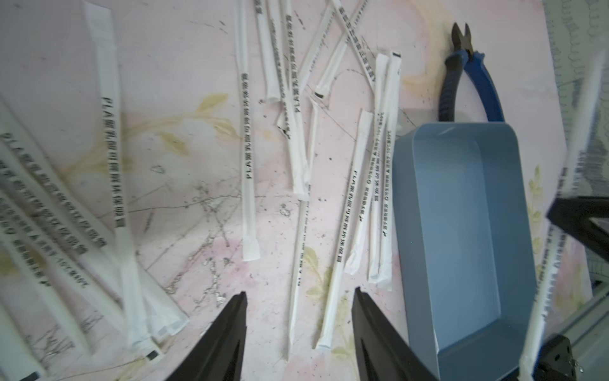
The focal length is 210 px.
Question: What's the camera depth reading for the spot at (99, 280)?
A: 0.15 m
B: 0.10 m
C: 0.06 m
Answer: A

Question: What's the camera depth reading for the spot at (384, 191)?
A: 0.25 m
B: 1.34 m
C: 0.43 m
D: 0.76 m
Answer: A

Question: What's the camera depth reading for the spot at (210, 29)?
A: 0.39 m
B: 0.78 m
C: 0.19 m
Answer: C

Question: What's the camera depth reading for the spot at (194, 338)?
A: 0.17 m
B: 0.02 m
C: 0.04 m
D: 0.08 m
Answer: A

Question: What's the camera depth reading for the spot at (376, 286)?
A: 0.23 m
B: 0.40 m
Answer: A

